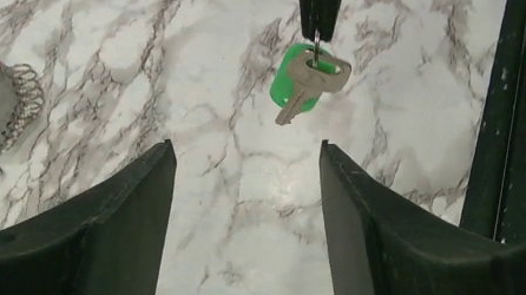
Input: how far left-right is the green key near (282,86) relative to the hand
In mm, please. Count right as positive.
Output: 14
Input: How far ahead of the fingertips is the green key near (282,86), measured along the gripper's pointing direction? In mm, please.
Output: 57
